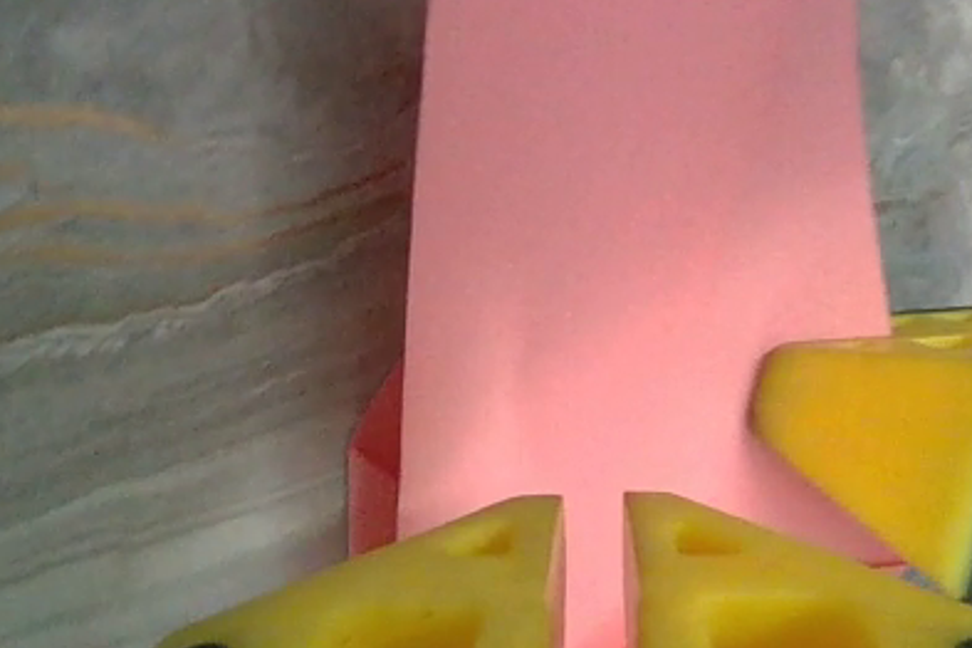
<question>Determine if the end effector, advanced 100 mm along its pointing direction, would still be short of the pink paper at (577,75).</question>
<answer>no</answer>
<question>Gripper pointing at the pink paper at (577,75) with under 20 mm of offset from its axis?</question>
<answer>no</answer>
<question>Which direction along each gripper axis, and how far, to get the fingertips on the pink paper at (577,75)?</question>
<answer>left 2 mm, up 33 mm, forward 43 mm</answer>
